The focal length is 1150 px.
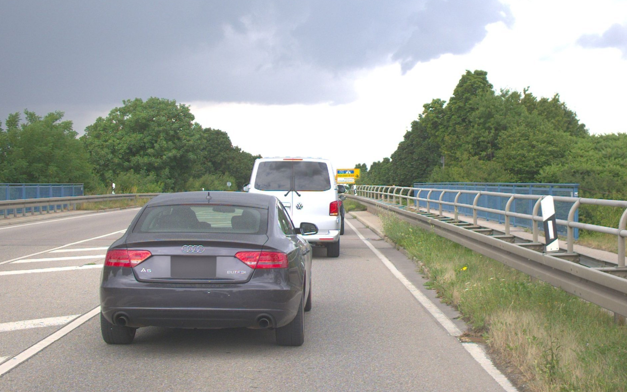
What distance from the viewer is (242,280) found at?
31.0 feet

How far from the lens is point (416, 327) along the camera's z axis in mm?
11974

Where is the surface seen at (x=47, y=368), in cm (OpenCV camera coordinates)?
(-216, 139, 931)

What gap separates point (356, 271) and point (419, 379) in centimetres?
1028

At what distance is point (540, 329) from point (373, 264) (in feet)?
35.3

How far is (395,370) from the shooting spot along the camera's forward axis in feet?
30.2

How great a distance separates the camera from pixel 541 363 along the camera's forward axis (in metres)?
8.85

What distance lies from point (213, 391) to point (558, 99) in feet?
225

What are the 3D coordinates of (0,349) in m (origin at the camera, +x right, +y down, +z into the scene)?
(-2.78, 1.36, 10.18)

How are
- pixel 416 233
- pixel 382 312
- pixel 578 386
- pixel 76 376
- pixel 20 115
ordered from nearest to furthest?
pixel 578 386 → pixel 76 376 → pixel 382 312 → pixel 416 233 → pixel 20 115

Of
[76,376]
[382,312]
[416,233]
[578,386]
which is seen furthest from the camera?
[416,233]

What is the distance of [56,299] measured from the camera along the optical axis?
14.3 metres

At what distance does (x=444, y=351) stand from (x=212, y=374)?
2.38 metres

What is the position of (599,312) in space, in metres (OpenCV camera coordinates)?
(2.82, 1.15, 11.31)

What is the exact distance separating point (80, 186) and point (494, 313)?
149ft

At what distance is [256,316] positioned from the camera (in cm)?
935

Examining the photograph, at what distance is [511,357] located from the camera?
9.70 meters

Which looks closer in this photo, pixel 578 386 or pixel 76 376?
pixel 578 386

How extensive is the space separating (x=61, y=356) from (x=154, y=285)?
115 cm

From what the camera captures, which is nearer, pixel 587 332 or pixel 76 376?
pixel 76 376

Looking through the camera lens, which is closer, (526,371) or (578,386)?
(578,386)

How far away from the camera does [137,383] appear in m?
8.63

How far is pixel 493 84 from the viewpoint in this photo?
207 feet
